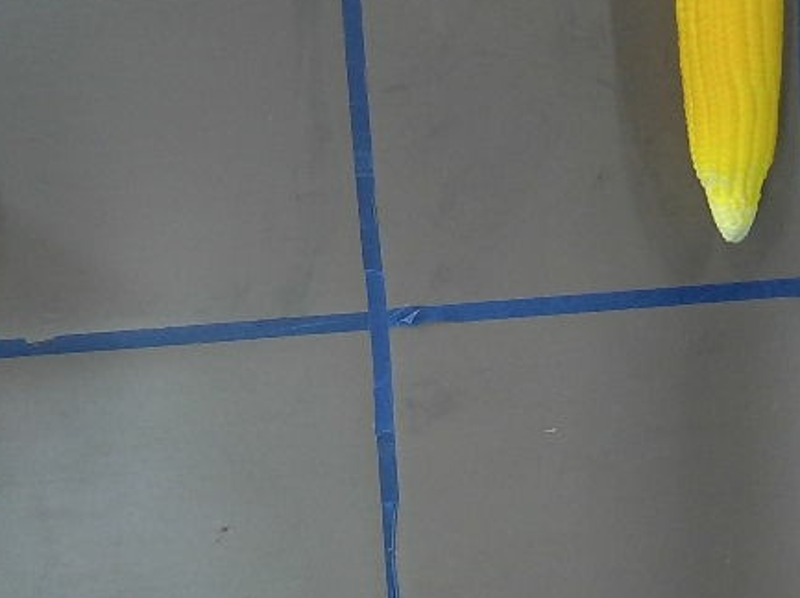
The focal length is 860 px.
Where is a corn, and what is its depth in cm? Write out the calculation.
Pixel: (728, 87)
Edges: (682, 100), (780, 100)
Span in the image = 780 - 682 = 98 px
Actual span ≈ 4.5 cm
Depth = focal length × actual span / span in the image = 860 × 4.5 / 98 = 39.5 cm
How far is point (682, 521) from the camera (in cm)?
48.1
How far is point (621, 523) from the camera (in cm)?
48.1
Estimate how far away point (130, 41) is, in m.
0.442
